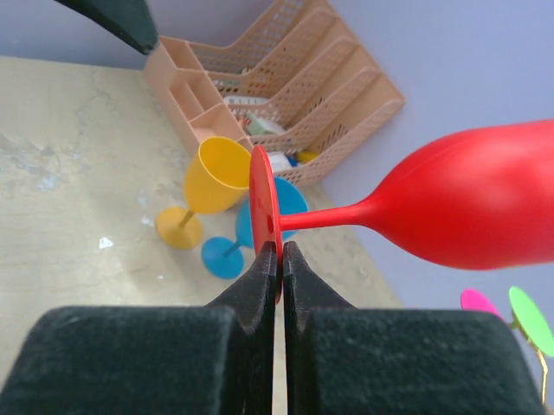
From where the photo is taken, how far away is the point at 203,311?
0.114 ft

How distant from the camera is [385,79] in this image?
680 mm

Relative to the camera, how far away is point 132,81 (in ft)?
2.104

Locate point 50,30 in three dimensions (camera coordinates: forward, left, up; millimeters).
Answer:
(545, 378, 295)

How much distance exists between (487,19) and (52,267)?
29.72 inches

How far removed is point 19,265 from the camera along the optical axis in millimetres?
375

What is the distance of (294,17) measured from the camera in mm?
762

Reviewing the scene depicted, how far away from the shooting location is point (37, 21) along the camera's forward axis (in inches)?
20.67

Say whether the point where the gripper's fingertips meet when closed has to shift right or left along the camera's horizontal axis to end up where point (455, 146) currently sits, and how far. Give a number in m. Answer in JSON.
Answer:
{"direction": "right", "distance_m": 0.085}

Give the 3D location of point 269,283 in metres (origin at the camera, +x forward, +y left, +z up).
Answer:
(0.099, 0.004, -0.021)

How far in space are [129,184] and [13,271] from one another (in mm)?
193

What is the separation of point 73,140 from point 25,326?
274mm

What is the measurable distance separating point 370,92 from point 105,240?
0.571 m

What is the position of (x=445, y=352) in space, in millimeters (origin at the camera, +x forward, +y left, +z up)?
(32, -15, -13)

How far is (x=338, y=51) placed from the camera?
2.255 feet

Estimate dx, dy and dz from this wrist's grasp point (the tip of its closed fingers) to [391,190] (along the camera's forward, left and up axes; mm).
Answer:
(19, -55, 26)

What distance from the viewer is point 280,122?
819mm

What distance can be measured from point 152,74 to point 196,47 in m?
0.110

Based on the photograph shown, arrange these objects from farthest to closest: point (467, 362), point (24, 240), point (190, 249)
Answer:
point (190, 249) → point (24, 240) → point (467, 362)

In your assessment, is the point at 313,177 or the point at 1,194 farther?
the point at 313,177

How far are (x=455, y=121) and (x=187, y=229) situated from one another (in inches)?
20.66

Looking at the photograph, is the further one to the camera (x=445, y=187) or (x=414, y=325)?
(x=445, y=187)

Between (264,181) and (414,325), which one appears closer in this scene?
(414,325)

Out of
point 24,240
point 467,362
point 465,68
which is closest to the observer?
point 467,362

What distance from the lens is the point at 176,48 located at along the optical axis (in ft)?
2.105

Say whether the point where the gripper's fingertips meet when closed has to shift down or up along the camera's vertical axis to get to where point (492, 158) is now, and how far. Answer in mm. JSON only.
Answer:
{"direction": "up", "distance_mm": 41}

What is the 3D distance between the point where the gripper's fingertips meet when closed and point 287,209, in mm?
340
